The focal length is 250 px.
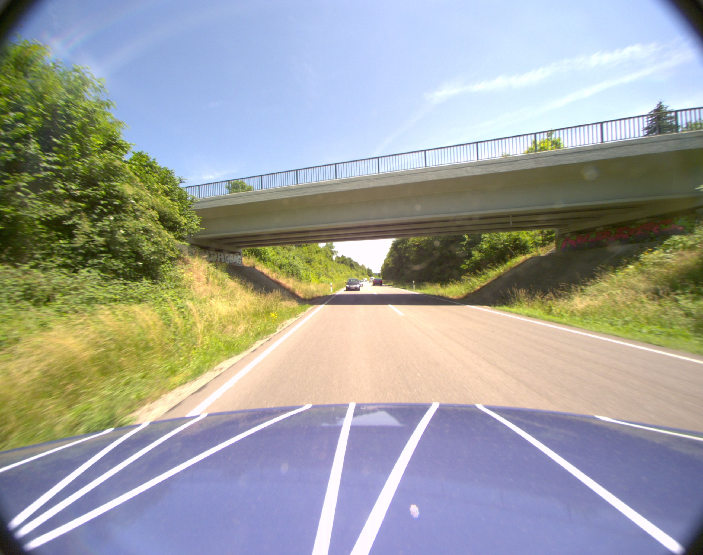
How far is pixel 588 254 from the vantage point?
47.8 feet

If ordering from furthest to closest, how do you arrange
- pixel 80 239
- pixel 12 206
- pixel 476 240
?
pixel 476 240 > pixel 80 239 > pixel 12 206

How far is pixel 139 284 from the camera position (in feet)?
30.6

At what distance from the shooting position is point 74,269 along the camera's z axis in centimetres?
778

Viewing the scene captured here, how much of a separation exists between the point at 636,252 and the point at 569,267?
9.61 feet

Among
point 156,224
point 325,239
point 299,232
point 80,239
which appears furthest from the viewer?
point 325,239

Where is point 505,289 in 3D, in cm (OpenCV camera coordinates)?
(1106, 65, 1792)

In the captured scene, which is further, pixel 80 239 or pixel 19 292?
pixel 80 239

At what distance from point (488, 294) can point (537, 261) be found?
4.41 metres

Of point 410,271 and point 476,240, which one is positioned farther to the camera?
point 410,271

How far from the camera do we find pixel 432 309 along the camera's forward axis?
12226 millimetres

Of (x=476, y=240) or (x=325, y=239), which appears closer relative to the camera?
(x=325, y=239)

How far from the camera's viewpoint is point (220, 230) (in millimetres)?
17971

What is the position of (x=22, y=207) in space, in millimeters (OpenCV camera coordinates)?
(-8908, -1943, 6646)

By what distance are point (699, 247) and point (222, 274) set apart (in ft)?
76.1

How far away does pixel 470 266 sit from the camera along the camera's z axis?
25835 mm

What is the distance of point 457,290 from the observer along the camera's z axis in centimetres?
2287

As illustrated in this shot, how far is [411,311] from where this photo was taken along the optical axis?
38.8ft

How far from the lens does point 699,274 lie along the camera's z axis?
7933 mm

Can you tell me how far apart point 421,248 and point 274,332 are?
113ft

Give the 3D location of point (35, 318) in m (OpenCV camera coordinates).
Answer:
(-7.47, 0.90, 5.80)

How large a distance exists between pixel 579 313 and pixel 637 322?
164 centimetres

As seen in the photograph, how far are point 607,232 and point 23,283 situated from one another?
25.3 meters
